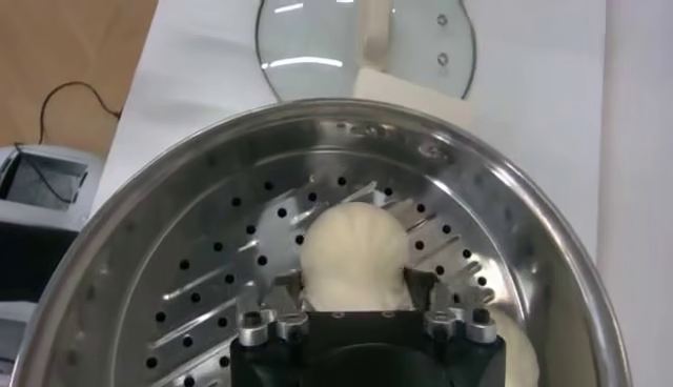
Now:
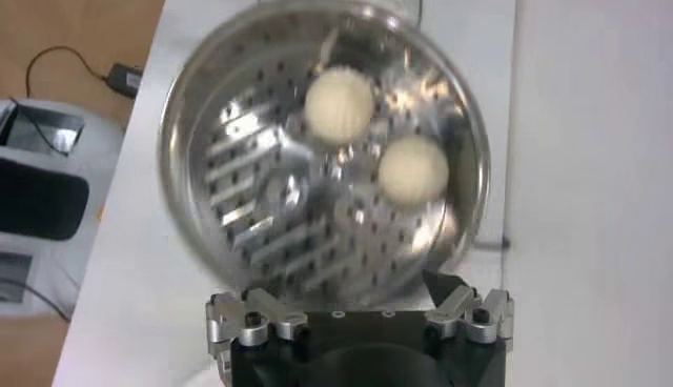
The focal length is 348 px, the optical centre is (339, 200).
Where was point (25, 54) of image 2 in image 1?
[41, 91]
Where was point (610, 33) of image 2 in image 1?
out of view
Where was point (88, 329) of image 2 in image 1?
out of view
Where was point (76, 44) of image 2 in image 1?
[91, 79]
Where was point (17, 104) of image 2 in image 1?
[20, 152]
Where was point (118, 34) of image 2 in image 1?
[133, 66]
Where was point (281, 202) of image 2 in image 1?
out of view
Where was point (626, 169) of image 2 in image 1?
out of view
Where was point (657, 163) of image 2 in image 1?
out of view
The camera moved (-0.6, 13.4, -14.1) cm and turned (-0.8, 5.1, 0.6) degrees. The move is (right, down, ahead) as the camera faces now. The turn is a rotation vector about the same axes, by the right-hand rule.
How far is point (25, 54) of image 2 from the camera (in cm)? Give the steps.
Same point in image 1: (41, 91)
Lens distortion: small
Corrected for the turn = (41, 91) rotated by (0.8, -5.1, -0.6) degrees = (-20, 79)
Disparity in x = -20 - 25 = -45 px
Pixels from centre = -20 - 339 = -359 px
Depth = (focal length · move right - pixels from centre · move ahead) / disparity = (348 · (-0.6) - (-359) · (-14.1)) / (-45) = (-208.8 - 5061.9) / (-45) = -5270.7 / (-45) = 117.1 cm
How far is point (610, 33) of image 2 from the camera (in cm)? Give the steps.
Same point in image 1: out of view, so can't triangulate
Depth by eye ≈ 43.2 cm
